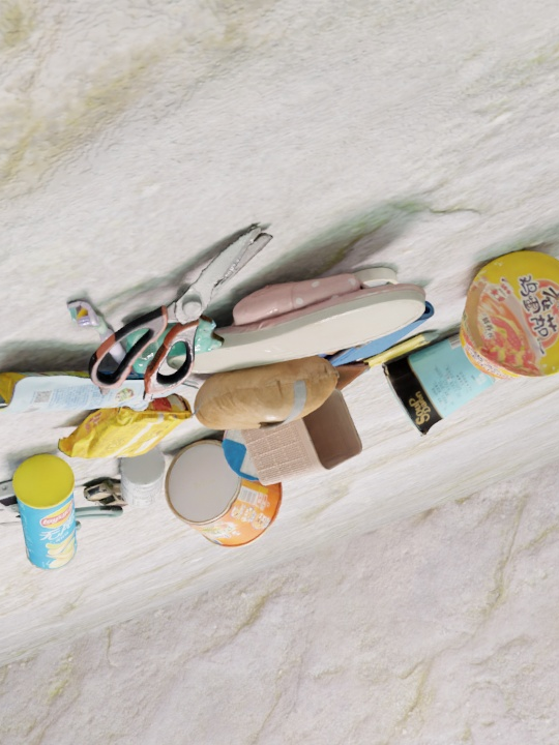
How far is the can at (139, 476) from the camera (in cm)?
129.7
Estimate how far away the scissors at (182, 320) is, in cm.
82.3
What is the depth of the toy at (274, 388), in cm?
106.0
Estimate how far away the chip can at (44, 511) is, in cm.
121.6
